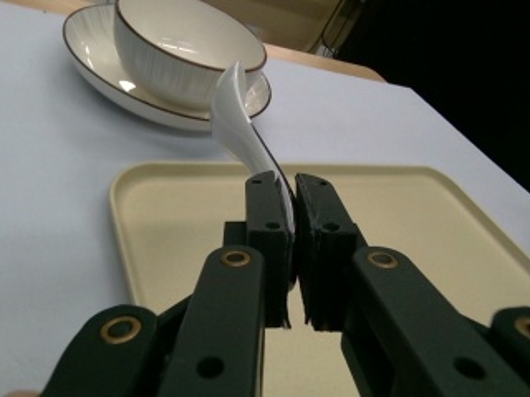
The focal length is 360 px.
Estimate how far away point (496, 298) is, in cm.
30.6
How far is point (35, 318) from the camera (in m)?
0.159
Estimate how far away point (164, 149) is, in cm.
27.0
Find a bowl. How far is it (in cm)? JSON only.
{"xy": [181, 42], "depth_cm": 30.8}
